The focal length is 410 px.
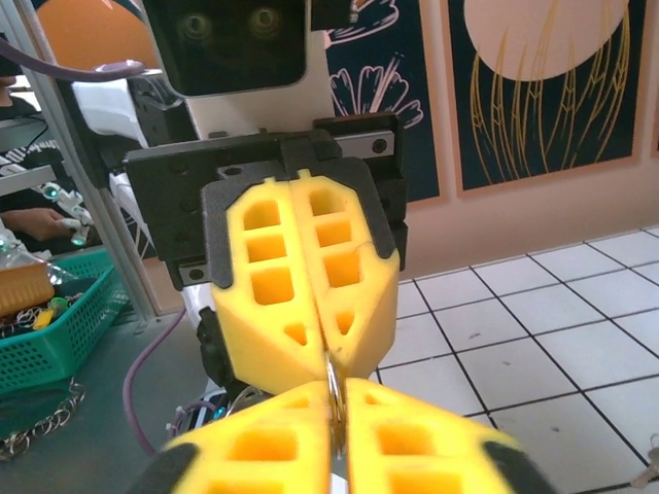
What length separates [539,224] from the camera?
0.751 m

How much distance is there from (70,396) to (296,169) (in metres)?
0.630

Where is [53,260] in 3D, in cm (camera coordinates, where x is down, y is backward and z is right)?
(2.1, -87.1, -59.7)

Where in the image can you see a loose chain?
(41,432)

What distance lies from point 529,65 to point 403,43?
0.213 m

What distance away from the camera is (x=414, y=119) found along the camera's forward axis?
2.225ft

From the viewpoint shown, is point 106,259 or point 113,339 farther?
point 106,259

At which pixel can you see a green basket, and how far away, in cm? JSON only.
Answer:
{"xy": [57, 319], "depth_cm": 62.2}

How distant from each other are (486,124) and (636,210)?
348 mm

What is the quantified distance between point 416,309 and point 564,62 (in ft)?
1.543

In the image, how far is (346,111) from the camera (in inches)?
26.19

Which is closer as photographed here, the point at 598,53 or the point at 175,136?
the point at 175,136

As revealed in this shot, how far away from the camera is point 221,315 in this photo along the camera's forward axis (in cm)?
10.3

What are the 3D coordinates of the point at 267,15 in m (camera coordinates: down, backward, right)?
(-0.066, -0.113, -0.017)

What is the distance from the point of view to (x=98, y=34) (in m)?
0.602

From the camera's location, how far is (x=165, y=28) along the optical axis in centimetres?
11.1

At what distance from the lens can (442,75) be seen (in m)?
0.654

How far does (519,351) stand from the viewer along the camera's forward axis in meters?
0.492
